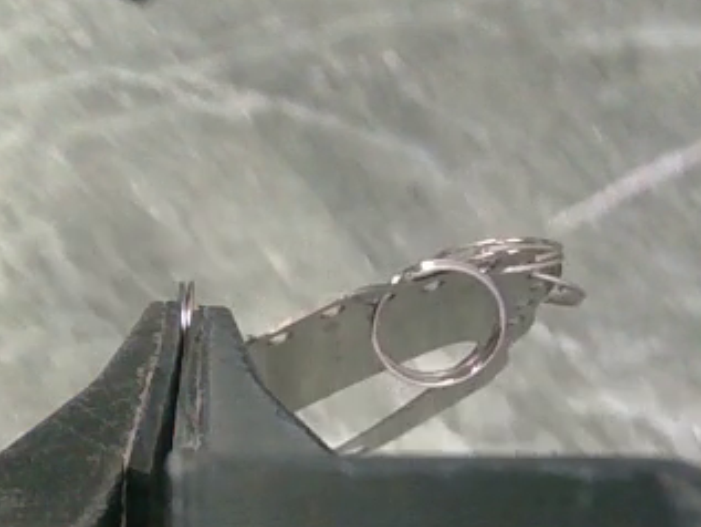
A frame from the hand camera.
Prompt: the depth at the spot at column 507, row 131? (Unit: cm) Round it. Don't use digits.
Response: Thirty-seven centimetres.

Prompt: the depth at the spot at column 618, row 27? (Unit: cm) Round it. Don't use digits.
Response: Thirty-nine centimetres.

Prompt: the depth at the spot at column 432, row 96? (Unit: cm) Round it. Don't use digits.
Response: Thirty-nine centimetres.

